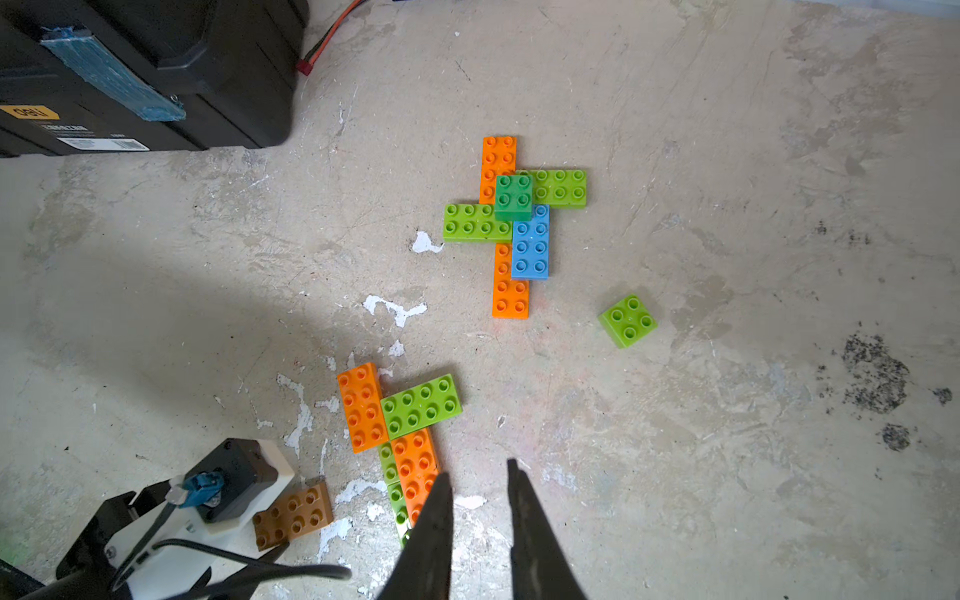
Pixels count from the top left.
Suppose you stand behind the camera facing the same way. Which shoulder, right or left, is the loose lime square farther from? -> left
If the centre marker had to be moved to sit on the loose lime square, should the marker go left or right? -> right
